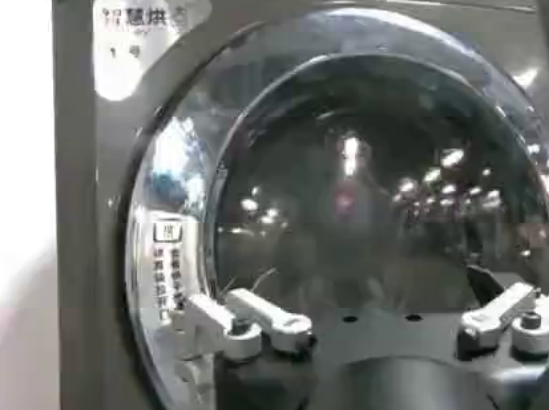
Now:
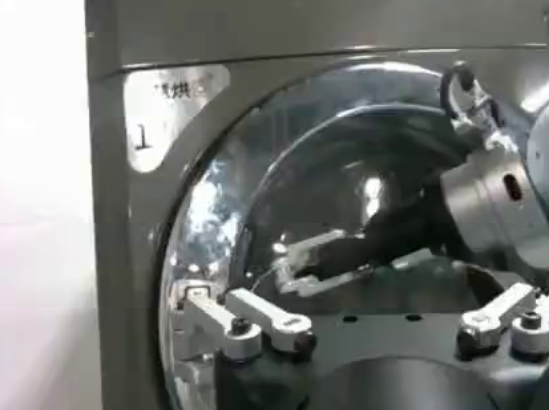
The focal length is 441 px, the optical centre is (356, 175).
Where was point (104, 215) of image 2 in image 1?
[66, 144]
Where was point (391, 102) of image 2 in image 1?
[376, 51]
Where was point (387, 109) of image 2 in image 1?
[371, 57]
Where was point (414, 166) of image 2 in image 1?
[395, 118]
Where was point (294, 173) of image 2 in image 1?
[273, 114]
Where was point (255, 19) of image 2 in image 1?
out of view
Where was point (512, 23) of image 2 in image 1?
out of view
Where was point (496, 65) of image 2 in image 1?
[483, 25]
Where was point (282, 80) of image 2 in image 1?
[265, 17]
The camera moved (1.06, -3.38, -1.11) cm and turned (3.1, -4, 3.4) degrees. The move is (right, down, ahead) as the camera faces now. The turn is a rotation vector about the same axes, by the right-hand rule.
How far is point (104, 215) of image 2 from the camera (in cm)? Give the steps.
Same point in image 1: (66, 144)
Lens distortion: small
With the camera's turn undone = (66, 144) rotated by (-3.1, 4, -3.4) degrees = (108, 184)
Parallax in y = 184 - 215 = -31 px
Pixels from centre = 184 - 175 = 9 px
Depth = (focal length * move down - pixels from centre * move ahead) / parallax = (441 * (-3.38) - 9 * (-1.11)) / (-31) = (-1490.58 - (-9.99)) / (-31) = -1480.59 / (-31) = 47.8 cm
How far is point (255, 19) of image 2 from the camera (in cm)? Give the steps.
Same point in image 1: out of view, so can't triangulate
Depth ≈ 54.7 cm
